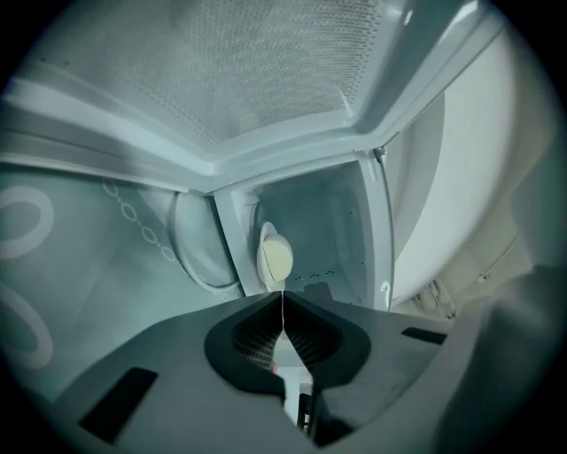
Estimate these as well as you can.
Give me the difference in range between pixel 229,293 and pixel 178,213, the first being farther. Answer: 5.6 cm.
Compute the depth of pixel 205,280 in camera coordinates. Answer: 15.0 cm.
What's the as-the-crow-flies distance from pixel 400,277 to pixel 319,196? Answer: 132.3 cm.
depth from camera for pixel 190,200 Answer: 15.1 cm.
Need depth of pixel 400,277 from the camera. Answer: 101.1 cm.
